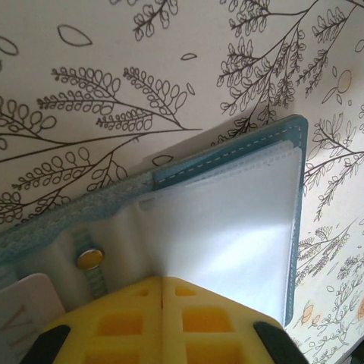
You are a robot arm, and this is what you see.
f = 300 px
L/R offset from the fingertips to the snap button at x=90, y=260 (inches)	left: 0.7
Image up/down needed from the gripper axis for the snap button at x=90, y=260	up
